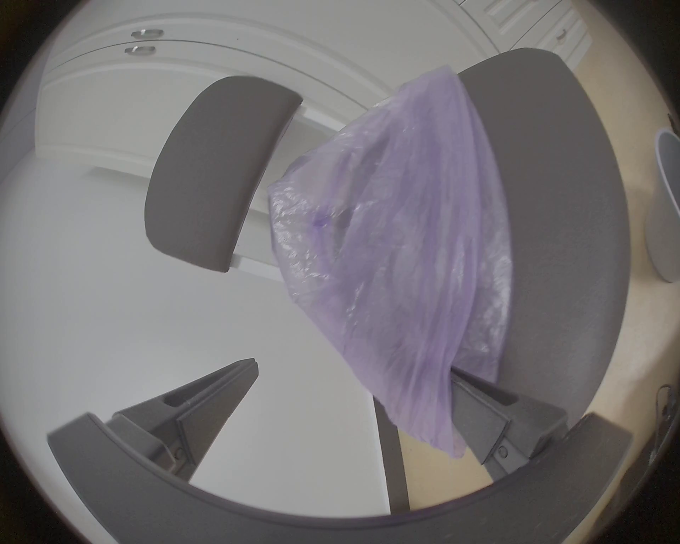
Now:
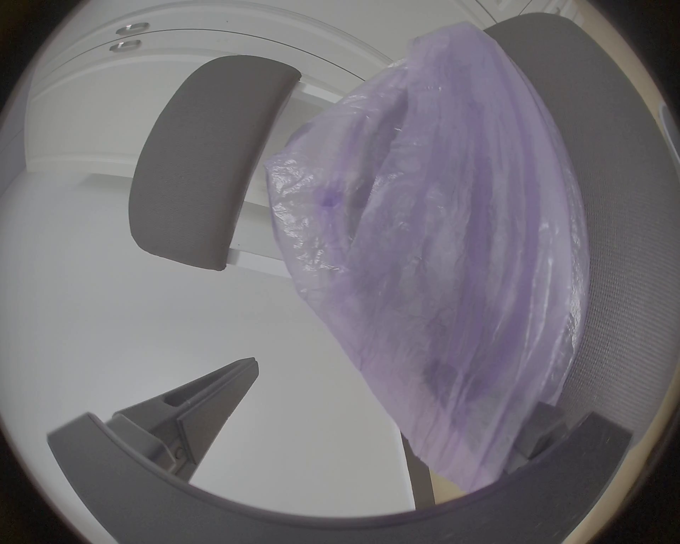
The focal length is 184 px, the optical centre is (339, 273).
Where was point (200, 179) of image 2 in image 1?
[210, 194]
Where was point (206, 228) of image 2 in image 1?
[214, 237]
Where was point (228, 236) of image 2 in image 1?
[232, 244]
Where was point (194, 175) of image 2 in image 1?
[206, 190]
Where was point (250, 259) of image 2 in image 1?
[250, 264]
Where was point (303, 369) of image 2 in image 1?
[291, 365]
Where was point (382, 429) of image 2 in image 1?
[362, 427]
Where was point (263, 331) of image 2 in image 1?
[256, 328]
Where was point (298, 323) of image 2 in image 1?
[289, 323]
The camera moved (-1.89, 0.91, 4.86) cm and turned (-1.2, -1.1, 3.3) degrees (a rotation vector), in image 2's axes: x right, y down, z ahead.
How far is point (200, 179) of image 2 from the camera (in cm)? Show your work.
In image 1: (210, 194)
Lens distortion: too large to triangulate
Depth by eye: about 20.1 cm
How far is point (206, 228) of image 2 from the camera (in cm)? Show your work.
In image 1: (214, 237)
Lens distortion: too large to triangulate
Depth by eye: about 21.8 cm
